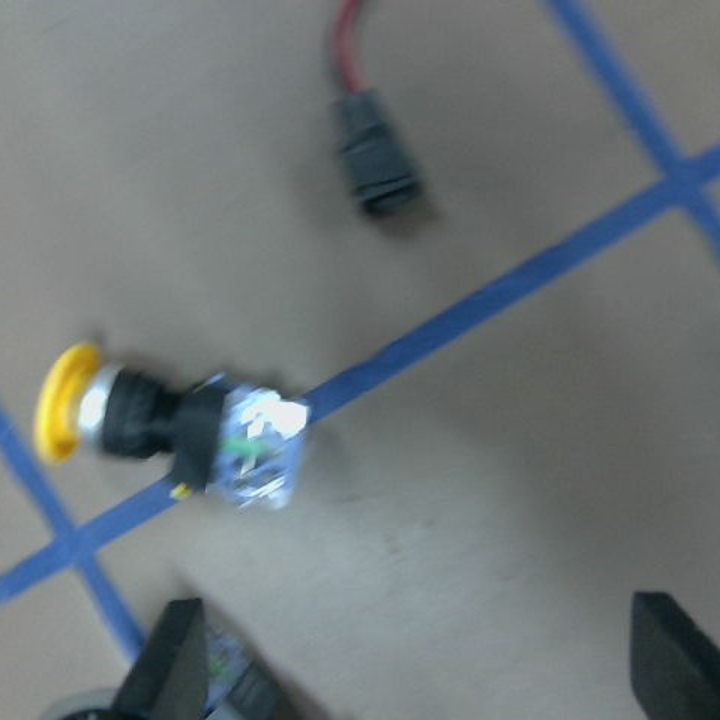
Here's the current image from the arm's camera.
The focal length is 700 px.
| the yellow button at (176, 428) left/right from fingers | Left: 3in |
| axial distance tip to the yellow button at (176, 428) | 2in |
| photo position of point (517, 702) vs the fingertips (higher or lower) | Lower |
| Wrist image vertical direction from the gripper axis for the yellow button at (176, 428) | Up |
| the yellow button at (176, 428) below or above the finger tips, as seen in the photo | Above |
